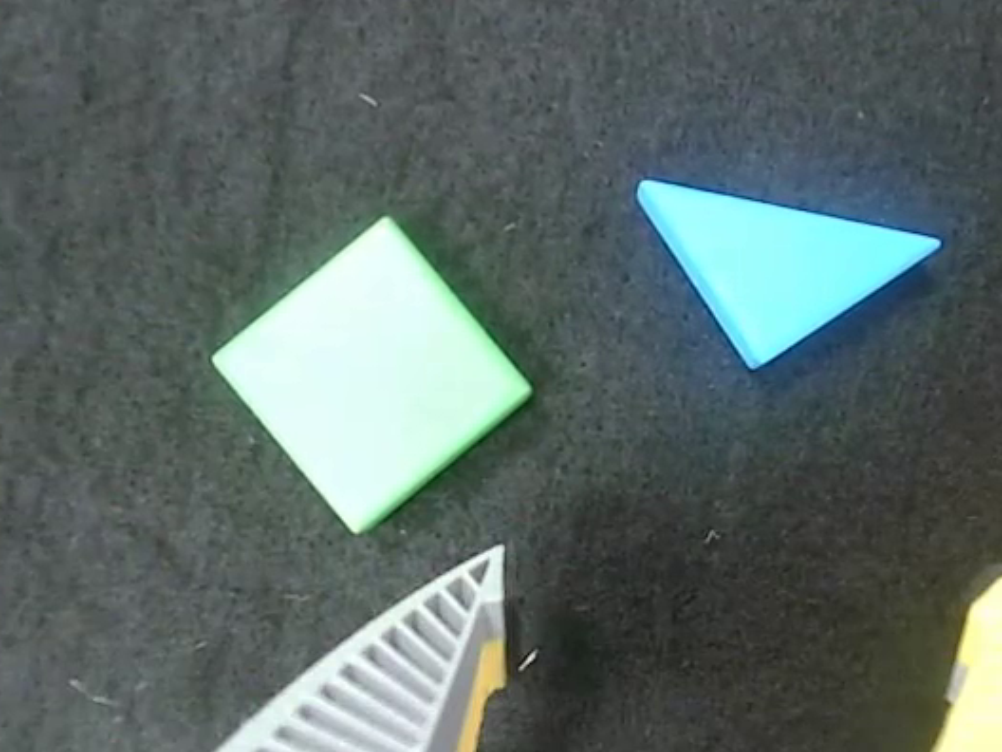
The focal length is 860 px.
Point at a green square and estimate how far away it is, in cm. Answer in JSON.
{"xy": [371, 373], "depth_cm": 13.1}
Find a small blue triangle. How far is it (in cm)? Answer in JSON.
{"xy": [775, 272], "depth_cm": 13.3}
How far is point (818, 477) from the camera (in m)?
0.142
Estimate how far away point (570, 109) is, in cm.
14.2
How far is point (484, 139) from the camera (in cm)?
14.2
